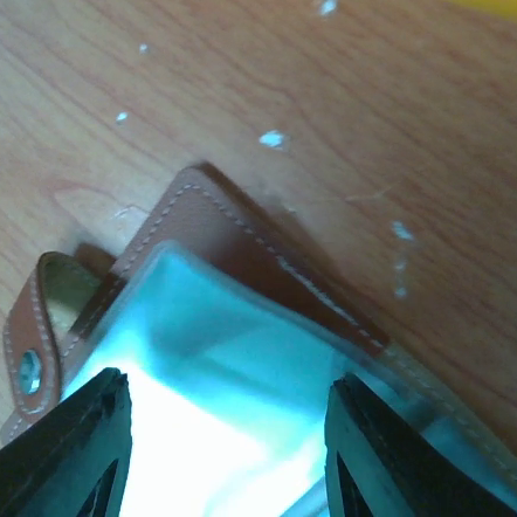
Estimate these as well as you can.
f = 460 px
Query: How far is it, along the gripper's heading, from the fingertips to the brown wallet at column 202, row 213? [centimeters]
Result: 2.4 centimeters
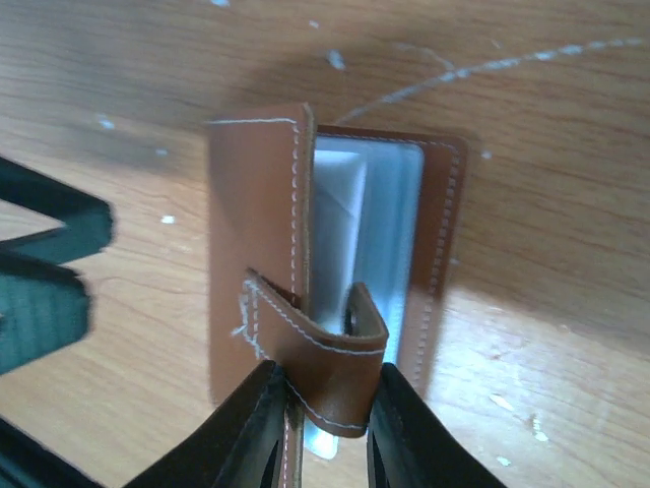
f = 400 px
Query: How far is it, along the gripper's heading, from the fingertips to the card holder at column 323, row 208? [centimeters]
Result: 4.1 centimeters
